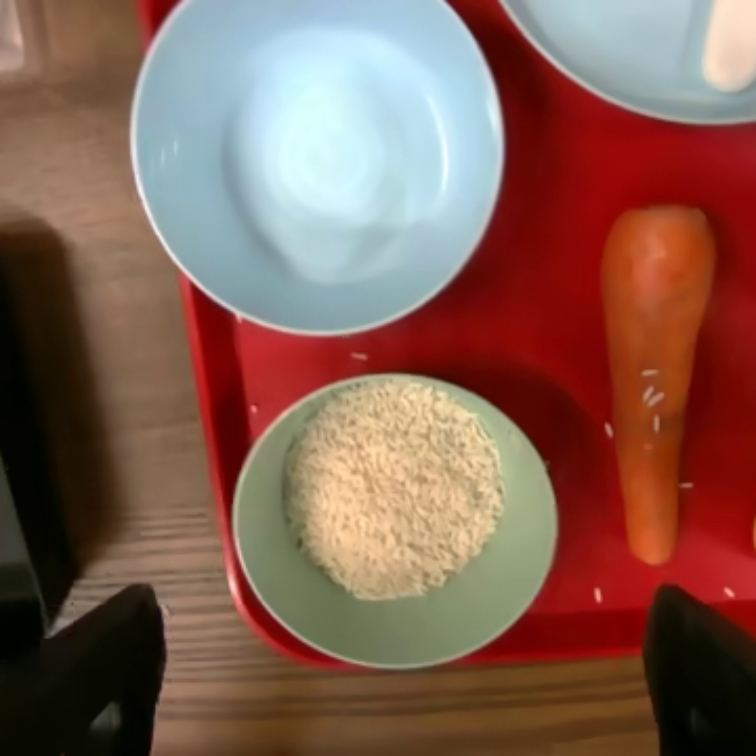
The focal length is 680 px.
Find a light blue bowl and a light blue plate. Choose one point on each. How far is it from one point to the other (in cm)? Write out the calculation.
Light blue bowl: pixel (318, 124), depth ≈ 25.8 cm
Light blue plate: pixel (622, 43), depth ≈ 24.7 cm
Difference across the image ≈ 11.6 cm
Depth difference = 25.8 - 24.7 = 1.1 cm
Total distance = sqrt(difference across the image^2 + depth difference^2) = sqrt(11.6^2 + 1.1^2) = 11.7 cm
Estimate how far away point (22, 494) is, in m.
0.267
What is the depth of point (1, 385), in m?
0.261
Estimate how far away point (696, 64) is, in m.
0.247
